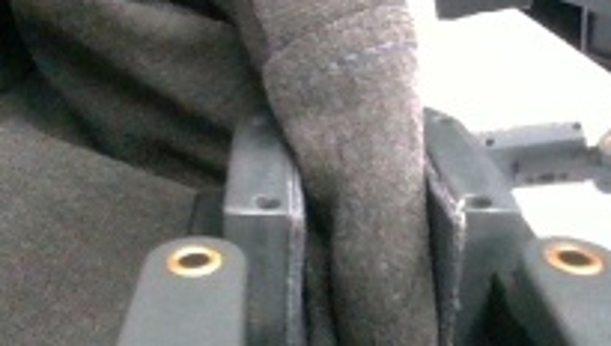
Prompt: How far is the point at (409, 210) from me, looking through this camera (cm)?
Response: About 8.4 centimeters from the camera.

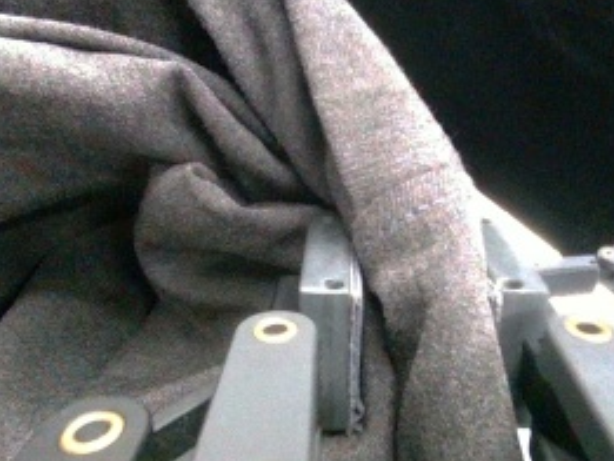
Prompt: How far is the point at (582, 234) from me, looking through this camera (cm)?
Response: About 107.5 centimeters from the camera.

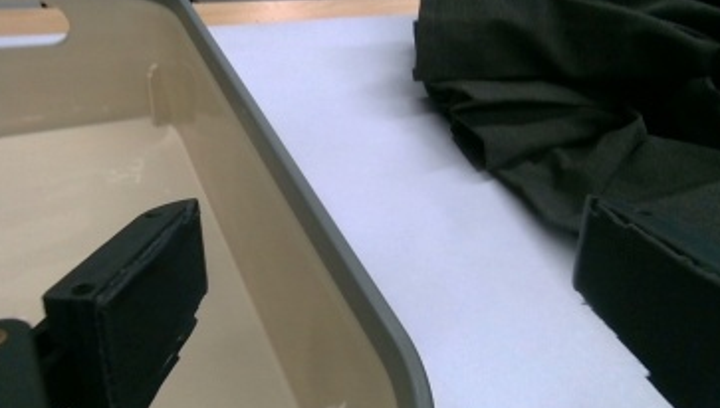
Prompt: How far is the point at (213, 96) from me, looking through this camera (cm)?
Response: About 18.3 centimeters from the camera.

